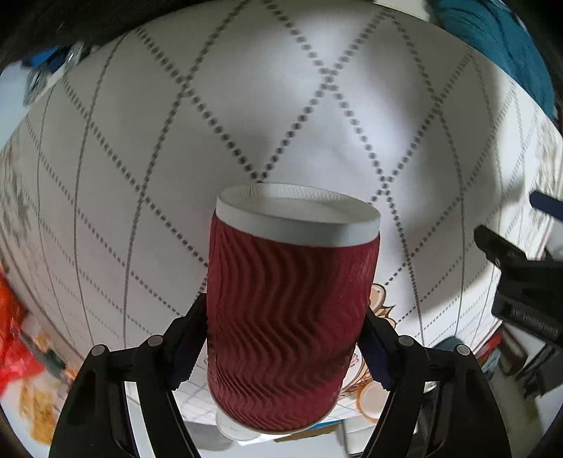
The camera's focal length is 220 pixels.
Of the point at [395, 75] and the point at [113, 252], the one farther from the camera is the point at [113, 252].
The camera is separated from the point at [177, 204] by 10.5 cm.
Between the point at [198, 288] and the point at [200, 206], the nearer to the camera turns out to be the point at [200, 206].
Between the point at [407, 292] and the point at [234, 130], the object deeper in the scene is the point at [407, 292].
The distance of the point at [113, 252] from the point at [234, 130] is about 11.7 cm.
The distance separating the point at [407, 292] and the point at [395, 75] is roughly 15.2 cm.
